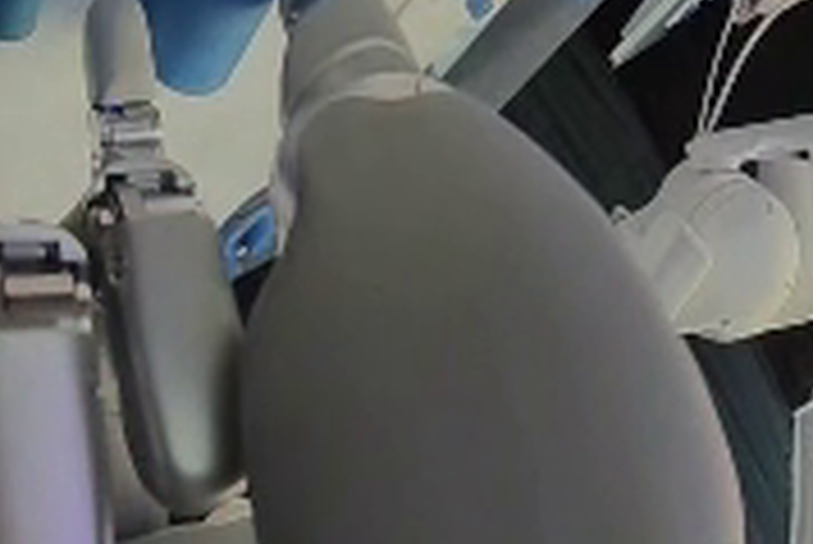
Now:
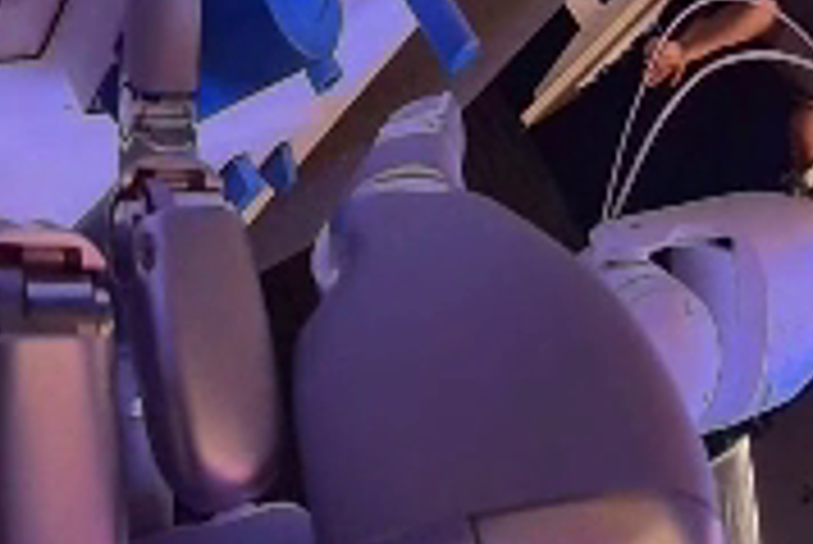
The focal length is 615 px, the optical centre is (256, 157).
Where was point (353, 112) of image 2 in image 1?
[487, 34]
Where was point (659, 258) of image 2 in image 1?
[746, 167]
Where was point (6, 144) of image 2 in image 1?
[257, 56]
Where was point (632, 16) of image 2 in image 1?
out of view
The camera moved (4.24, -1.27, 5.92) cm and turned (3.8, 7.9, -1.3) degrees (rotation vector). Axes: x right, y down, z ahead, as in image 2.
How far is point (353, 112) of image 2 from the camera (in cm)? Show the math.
In image 1: (487, 34)
Lens distortion: too large to triangulate
Depth by eye ≈ 40.0 cm
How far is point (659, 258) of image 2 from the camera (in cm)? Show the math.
In image 1: (746, 167)
Lens distortion: too large to triangulate
Depth by eye ≈ 31.0 cm
